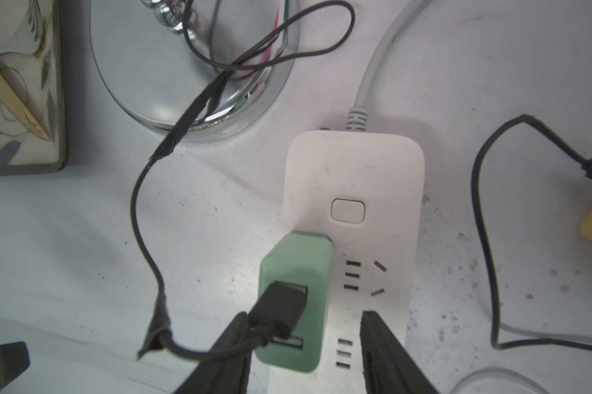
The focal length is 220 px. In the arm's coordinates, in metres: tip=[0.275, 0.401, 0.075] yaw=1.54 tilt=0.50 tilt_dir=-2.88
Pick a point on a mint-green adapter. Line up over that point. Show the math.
Mint-green adapter: at (294, 260)
Going straight down, the gripper lands at: (311, 323)
Error right in the image ≈ -0.006 m
Error up in the image ≈ 0.029 m
Image right, in the arm's axes = (cos(yaw), sin(yaw)) = (cos(1.54), sin(1.54)) = (0.031, 1.000)
Image up, in the arm's axes = (-sin(yaw), cos(yaw)) = (-1.000, 0.031)
Move = error right · image right + error up · image up = -0.006 · (0.031, 1.000) + 0.029 · (-1.000, 0.031) = (-0.029, -0.005) m
Target = tip + move = (0.275, 0.401) + (-0.029, -0.005) = (0.246, 0.396) m
Distance to move = √((-0.029)² + (-0.005)²) = 0.029 m
Lined up before the move (within 0.02 m)? 0.029 ≥ 0.02, so no
